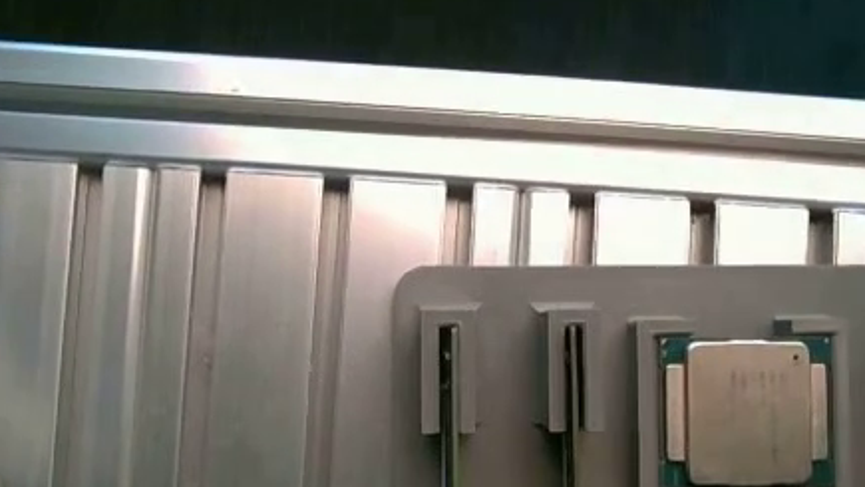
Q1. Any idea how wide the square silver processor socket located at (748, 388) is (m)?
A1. Roughly 0.037 meters.

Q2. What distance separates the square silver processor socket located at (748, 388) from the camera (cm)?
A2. That's 23.2 centimeters.

